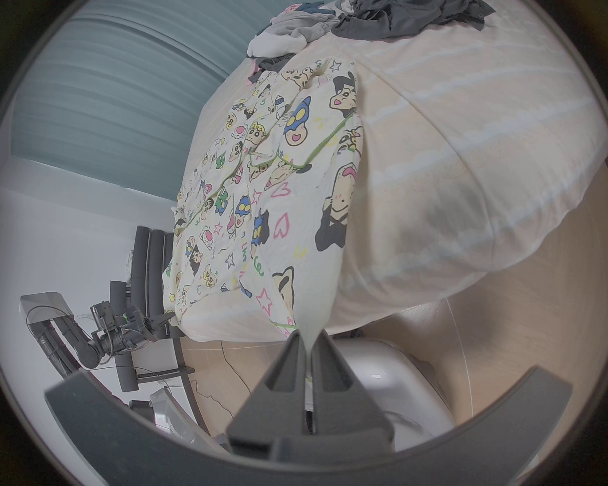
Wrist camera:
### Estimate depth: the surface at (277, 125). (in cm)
approx. 22.4cm

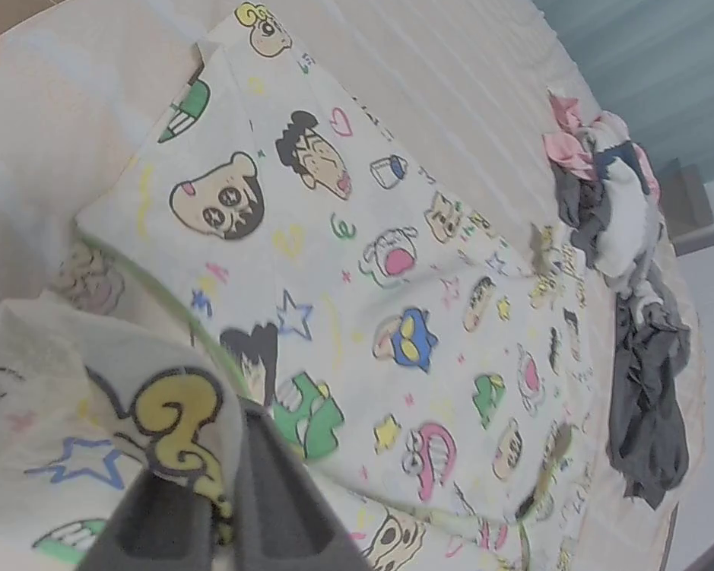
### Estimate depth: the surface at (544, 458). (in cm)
approx. 39.3cm

